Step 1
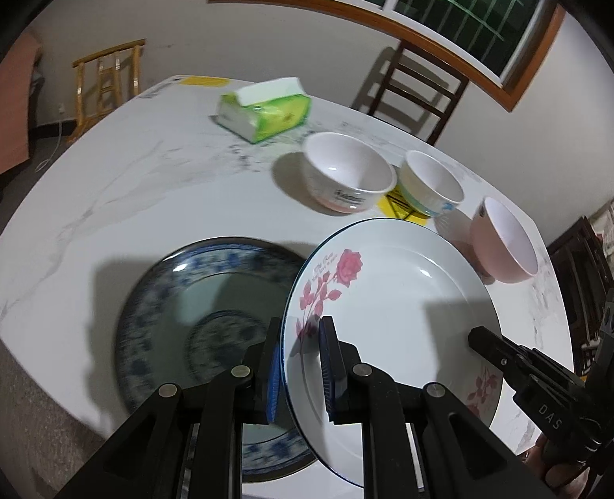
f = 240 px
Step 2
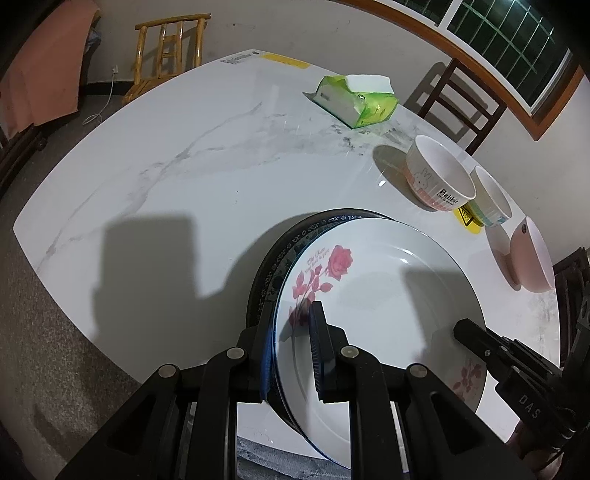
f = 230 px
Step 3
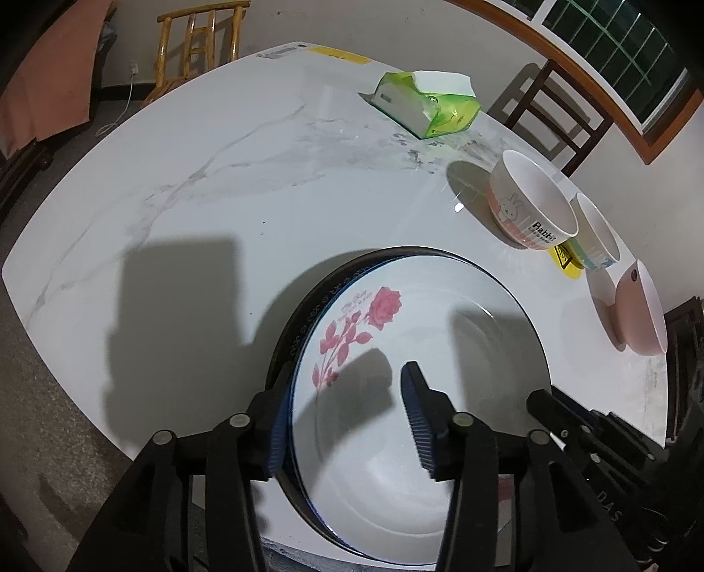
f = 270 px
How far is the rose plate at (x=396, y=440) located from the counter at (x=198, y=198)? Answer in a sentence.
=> Measured point to point, the rose plate at (x=396, y=440) and the counter at (x=198, y=198) are 22.2 centimeters apart.
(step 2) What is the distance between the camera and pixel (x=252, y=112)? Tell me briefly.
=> Pixel (x=252, y=112) sits 28.1 centimeters from the camera.
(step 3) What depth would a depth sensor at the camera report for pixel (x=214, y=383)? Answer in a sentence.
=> From where the picture was taken, pixel (x=214, y=383) is about 13.6 centimeters away.
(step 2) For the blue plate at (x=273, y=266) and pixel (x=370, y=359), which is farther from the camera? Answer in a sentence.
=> For the blue plate at (x=273, y=266) versus pixel (x=370, y=359), the deeper object is the blue plate at (x=273, y=266).
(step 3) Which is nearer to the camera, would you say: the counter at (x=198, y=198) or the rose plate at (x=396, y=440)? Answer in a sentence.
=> Of the counter at (x=198, y=198) and the rose plate at (x=396, y=440), nearest the camera position is the rose plate.
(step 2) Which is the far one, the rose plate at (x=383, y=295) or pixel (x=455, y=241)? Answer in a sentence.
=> Checking the rose plate at (x=383, y=295) against pixel (x=455, y=241), the farther from the camera turns out to be pixel (x=455, y=241).
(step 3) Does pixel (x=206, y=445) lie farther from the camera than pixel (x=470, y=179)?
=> Nope.
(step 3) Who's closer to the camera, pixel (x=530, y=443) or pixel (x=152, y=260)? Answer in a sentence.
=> From the camera's viewpoint, the closer of pixel (x=530, y=443) and pixel (x=152, y=260) is pixel (x=530, y=443).
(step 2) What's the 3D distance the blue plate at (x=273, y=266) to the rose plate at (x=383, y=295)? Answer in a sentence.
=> Measured point to point, the blue plate at (x=273, y=266) and the rose plate at (x=383, y=295) are 8.5 centimeters apart.
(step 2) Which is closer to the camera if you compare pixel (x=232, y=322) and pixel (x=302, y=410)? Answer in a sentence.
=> The nearer to the camera, of pixel (x=232, y=322) and pixel (x=302, y=410), is pixel (x=302, y=410).
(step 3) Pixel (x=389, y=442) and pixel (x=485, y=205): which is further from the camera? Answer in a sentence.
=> In terms of distance to the camera, between pixel (x=389, y=442) and pixel (x=485, y=205) the larger belongs to pixel (x=485, y=205).
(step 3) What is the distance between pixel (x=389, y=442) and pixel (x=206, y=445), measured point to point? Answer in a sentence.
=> Measured point to point, pixel (x=389, y=442) and pixel (x=206, y=445) are 10.1 centimeters apart.
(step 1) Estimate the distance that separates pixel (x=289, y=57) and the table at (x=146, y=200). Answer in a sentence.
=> Going straight from pixel (x=289, y=57) to the table at (x=146, y=200) covers 99.5 centimeters.
